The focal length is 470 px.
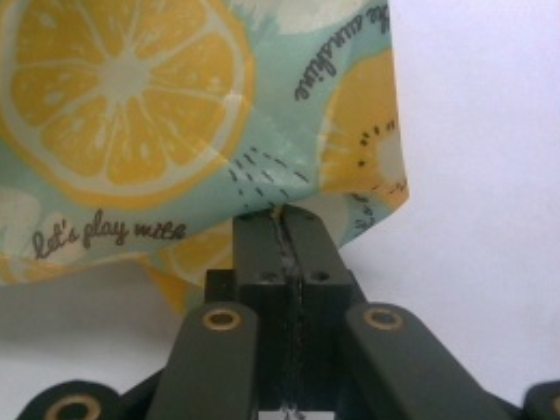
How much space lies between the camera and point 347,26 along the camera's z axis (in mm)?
92

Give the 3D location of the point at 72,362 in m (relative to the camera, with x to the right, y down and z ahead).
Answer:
(-0.063, 0.047, 0.136)

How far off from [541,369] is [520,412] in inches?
4.26

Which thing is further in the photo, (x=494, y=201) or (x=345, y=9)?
(x=494, y=201)

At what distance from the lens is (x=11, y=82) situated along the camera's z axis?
111 mm

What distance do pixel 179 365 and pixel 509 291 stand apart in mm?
136

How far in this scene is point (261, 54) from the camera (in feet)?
0.30

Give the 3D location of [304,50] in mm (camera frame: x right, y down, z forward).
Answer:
(5, -31, 92)

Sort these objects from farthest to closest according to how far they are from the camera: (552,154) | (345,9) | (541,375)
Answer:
(552,154)
(541,375)
(345,9)

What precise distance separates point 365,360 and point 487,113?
0.16 metres

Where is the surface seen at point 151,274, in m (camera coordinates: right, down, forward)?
(-0.042, 0.021, 0.151)

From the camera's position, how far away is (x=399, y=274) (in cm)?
16.2

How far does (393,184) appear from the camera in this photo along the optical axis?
11.1cm

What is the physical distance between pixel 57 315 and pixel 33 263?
3.2cm

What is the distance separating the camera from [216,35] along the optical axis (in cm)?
9.1

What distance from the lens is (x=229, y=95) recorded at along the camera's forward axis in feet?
0.37

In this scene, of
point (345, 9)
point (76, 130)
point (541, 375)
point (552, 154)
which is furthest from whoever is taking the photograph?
point (552, 154)

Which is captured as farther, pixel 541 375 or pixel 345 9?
pixel 541 375

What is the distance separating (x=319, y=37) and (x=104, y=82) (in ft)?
0.18

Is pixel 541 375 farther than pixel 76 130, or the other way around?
pixel 541 375

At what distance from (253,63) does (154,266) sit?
0.205 feet

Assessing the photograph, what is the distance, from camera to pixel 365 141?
9.8cm

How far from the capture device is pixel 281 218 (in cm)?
11.2
